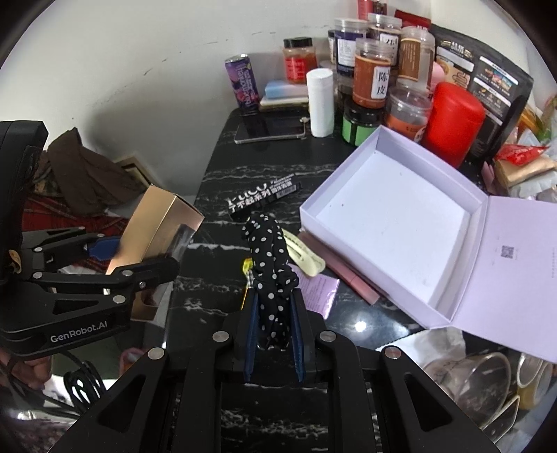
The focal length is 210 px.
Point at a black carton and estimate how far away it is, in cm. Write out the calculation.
Pixel: (264, 194)
Endpoints: (229, 212), (296, 180)
Span in pixels = sqrt((296 - 229)^2 + (212 - 180)^2) = 74 px
True span ≈ 11.1 cm
Depth = focal length * true span / span in pixels = 210 * 11.1 / 74 = 31.5 cm
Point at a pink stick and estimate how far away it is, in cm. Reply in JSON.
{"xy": [339, 272], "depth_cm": 25.0}
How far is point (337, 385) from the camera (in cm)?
5.0
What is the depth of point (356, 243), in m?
0.270
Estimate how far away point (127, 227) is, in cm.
14.2
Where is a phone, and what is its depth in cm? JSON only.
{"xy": [269, 130], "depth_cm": 40.0}
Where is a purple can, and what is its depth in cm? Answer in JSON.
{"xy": [241, 83], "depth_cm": 38.7}
